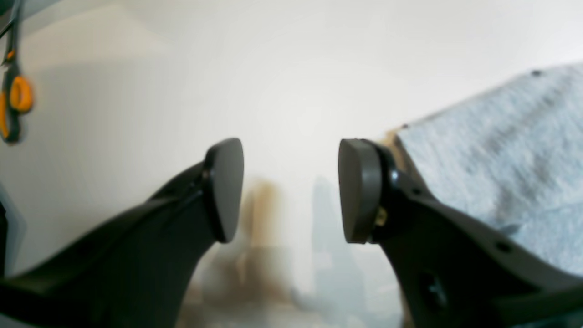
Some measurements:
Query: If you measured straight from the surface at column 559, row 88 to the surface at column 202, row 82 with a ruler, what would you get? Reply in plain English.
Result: The distance separating the surface at column 559, row 88 and the surface at column 202, row 82 is roughly 26.2 cm.
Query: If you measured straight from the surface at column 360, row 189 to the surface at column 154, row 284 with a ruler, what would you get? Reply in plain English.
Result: The distance separating the surface at column 360, row 189 and the surface at column 154, row 284 is roughly 6.7 cm.
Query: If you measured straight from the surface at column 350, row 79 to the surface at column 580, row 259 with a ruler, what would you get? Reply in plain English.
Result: The distance separating the surface at column 350, row 79 and the surface at column 580, row 259 is roughly 18.3 cm.
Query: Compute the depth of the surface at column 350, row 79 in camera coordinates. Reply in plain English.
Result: The surface at column 350, row 79 appears at a camera distance of 18.9 cm.
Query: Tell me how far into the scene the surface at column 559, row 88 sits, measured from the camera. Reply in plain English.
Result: The camera sees the surface at column 559, row 88 at a depth of 14.7 cm.
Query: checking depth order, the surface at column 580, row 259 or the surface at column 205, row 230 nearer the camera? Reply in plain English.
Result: Between the surface at column 580, row 259 and the surface at column 205, row 230, the one more in the foreground is the surface at column 205, row 230.
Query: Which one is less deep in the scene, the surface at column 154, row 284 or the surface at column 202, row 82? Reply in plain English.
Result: Depth-wise, of the surface at column 154, row 284 and the surface at column 202, row 82, the nearer is the surface at column 154, row 284.
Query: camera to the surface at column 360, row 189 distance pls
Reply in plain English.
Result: Measured from the camera, the surface at column 360, row 189 is 8.5 cm away.
